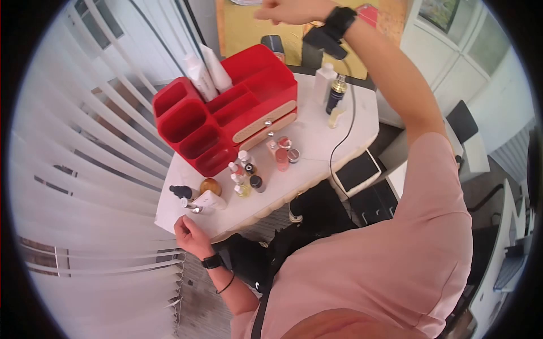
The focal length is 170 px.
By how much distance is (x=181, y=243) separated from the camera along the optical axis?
0.39m

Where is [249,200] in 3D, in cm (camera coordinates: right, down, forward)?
(-7.5, 9.0, 49.1)

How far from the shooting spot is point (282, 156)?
1.440 ft

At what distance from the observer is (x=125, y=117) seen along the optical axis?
52.9cm

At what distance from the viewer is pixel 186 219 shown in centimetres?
41.7

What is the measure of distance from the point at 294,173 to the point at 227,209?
8.75 inches

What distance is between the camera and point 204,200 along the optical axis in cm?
37.4

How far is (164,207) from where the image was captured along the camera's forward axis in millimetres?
490

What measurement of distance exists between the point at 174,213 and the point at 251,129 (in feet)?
1.25

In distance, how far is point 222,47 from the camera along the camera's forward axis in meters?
0.76

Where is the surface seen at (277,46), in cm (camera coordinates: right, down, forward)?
(0.5, -61.5, 71.5)

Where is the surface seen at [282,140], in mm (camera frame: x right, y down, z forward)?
(19, -83, 503)

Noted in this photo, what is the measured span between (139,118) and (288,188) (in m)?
0.69

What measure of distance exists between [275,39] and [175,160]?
73.3cm

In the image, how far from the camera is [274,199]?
492 millimetres

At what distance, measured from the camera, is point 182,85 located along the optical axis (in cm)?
33.4

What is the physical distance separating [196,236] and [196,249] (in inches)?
1.51
